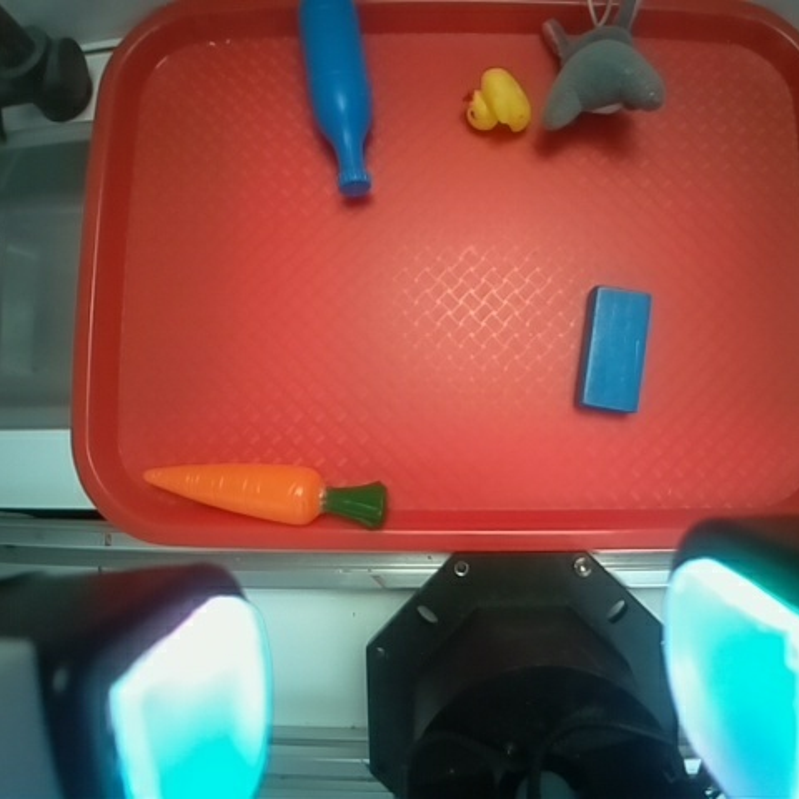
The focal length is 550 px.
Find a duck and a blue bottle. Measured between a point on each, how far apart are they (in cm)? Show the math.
Duck: pixel (500, 104), depth ≈ 27.6 cm
Blue bottle: pixel (337, 85), depth ≈ 27.1 cm
Offset in the image plane ≈ 8.3 cm
Depth offset = 27.6 - 27.1 = 0.5 cm
Straight-line distance = sqrt(offset in the image plane^2 + depth offset^2) = sqrt(8.3^2 + 0.5^2) = 8.3 cm
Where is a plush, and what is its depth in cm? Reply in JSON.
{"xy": [603, 75], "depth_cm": 25.4}
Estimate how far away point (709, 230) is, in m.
0.297
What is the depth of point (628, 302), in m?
0.277
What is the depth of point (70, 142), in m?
0.293
